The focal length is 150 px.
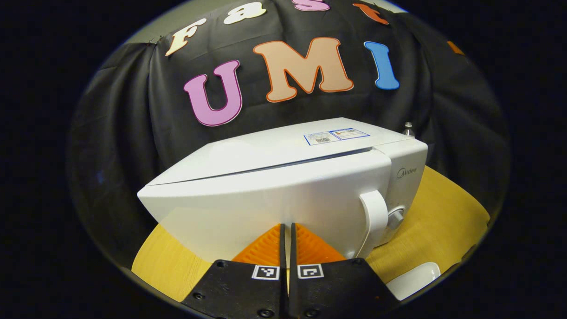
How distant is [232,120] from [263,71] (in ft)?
0.865

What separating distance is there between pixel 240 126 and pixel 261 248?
573 mm

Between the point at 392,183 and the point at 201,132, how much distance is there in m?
0.733

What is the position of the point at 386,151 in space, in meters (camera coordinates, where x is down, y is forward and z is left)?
(-0.009, 0.118, -0.099)

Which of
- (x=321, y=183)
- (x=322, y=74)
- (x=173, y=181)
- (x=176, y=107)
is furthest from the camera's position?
(x=176, y=107)

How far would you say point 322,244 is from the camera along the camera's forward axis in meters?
0.099

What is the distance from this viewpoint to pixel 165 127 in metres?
0.601

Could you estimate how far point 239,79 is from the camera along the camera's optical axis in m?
0.511

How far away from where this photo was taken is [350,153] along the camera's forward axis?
132 millimetres

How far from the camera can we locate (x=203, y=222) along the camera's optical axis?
137 millimetres

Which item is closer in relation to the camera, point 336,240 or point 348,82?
point 336,240

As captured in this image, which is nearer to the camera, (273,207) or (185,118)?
(273,207)

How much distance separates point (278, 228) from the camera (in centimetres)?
12.6

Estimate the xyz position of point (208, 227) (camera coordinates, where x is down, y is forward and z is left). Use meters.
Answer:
(0.089, 0.140, 0.088)

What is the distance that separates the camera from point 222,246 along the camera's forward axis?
0.531 ft

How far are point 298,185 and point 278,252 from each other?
62mm

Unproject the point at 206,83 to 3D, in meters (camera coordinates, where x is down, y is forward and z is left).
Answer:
(-0.393, 0.530, 0.352)

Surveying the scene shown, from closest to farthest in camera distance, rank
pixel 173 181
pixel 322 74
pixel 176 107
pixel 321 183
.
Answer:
pixel 321 183
pixel 173 181
pixel 322 74
pixel 176 107

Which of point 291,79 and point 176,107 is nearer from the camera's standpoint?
point 291,79

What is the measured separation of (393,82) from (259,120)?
24.82 inches

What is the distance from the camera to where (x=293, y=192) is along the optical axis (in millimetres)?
117

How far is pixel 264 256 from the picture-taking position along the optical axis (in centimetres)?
8.4

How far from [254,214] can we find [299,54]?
0.620 metres
